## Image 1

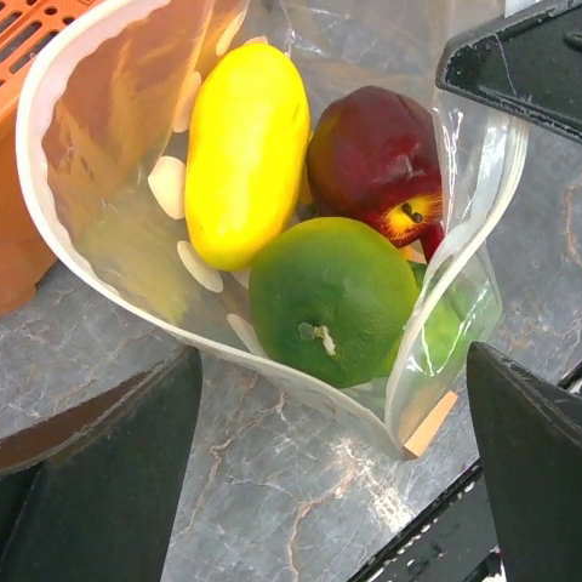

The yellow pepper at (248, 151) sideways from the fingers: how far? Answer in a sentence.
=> The side-to-side move that centers the gripper on the yellow pepper at (248, 151) is 1.5 inches to the left.
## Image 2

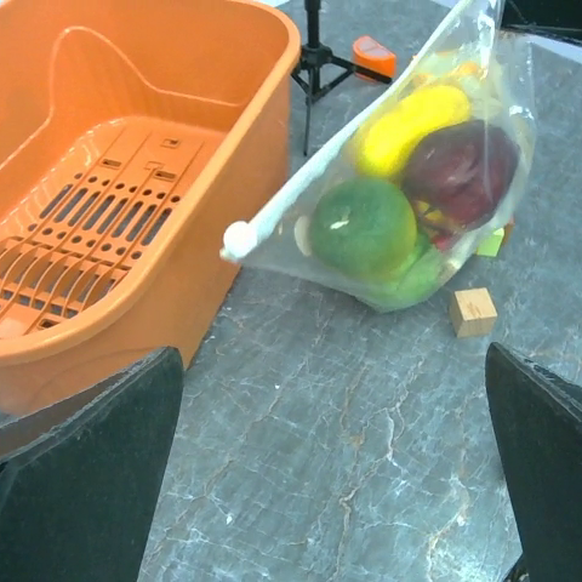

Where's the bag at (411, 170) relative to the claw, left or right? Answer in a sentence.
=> Relative to my fingers, the bag at (411, 170) is on my right.
